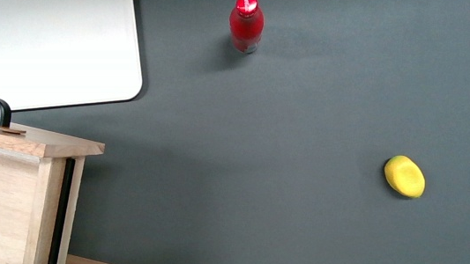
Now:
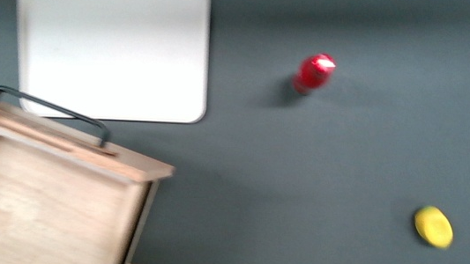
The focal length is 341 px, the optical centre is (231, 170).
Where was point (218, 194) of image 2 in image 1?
[172, 173]
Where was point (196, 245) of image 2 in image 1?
[157, 230]
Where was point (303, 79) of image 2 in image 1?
[236, 30]
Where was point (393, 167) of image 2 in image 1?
[354, 119]
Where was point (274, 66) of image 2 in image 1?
[211, 26]
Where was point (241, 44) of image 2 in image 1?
[172, 7]
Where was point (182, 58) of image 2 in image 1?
[111, 31]
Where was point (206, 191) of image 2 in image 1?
[159, 171]
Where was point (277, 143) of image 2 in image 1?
[226, 110]
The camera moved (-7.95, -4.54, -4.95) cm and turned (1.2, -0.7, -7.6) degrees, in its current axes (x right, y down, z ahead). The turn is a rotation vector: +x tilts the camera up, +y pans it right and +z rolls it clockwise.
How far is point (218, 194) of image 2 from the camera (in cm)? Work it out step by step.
Match in image 1: (172, 173)
Lens distortion: small
With the camera's turn undone = (172, 173) rotated by (-1.2, 0.7, 7.6) degrees = (176, 173)
Shift in x = 176 − 218 = -42 px
Pixels from centre = 176 − 231 = -55 px
Depth = (focal length × move right − pixels from centre × move ahead) ÷ shift = (341 × (-7.95) − (-55) × (-4.95)) ÷ (-42) = (-2710.95 − 272.25) ÷ (-42) = -2983.2 ÷ (-42) = 71.0 cm
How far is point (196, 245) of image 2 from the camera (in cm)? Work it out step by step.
Match in image 1: (157, 230)
Lens distortion: small
With the camera's turn undone = (157, 230) rotated by (-1.2, 0.7, 7.6) degrees = (153, 227)
Shift in x = 153 − 196 = -43 px
Pixels from centre = 153 − 231 = -78 px
Depth = (focal length × move right − pixels from centre × move ahead) ÷ shift = (341 × (-7.95) − (-78) × (-4.95)) ÷ (-43) = (-2710.95 − 386.1) ÷ (-43) = -3097.05 ÷ (-43) = 72.0 cm
